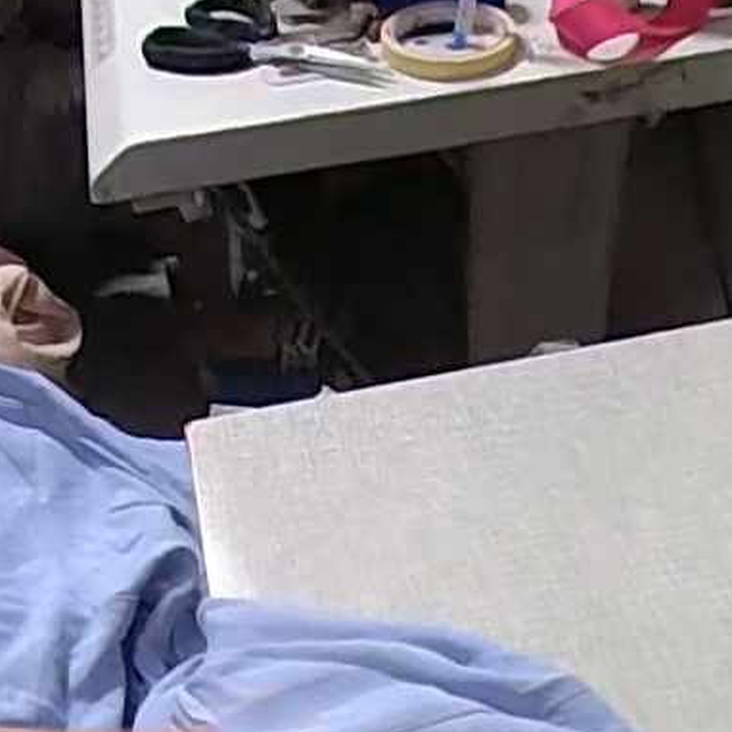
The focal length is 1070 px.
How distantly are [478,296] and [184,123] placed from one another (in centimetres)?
36.3

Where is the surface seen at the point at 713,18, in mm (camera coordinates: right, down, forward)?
(233, -233, 732)

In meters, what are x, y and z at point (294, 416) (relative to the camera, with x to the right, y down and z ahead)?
(-0.032, 0.023, 0.477)

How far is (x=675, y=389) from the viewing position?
476 millimetres

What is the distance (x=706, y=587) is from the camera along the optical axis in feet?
1.290

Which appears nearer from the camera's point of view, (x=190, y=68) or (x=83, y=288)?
(x=190, y=68)

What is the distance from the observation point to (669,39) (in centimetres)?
71.8

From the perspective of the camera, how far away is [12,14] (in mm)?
1178

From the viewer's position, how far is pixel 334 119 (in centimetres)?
68.7

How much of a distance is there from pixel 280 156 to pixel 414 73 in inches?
3.98

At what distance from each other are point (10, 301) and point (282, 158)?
16.18 inches

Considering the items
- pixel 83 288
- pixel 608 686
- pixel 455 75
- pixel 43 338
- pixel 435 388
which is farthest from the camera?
pixel 83 288

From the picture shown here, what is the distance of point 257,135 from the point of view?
0.679 metres

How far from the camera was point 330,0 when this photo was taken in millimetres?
793

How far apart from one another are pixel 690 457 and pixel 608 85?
1.155ft

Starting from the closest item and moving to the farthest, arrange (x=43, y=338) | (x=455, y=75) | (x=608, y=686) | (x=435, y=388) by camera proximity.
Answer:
(x=608, y=686)
(x=435, y=388)
(x=455, y=75)
(x=43, y=338)

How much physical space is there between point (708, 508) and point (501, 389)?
107 mm

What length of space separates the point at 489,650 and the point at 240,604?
9.3 cm

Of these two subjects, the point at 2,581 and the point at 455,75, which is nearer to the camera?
the point at 2,581

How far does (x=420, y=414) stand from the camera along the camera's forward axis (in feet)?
1.562

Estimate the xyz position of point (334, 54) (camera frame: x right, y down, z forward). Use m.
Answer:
(-0.021, -0.209, 0.728)

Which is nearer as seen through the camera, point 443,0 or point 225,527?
point 225,527

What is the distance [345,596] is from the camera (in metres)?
0.400
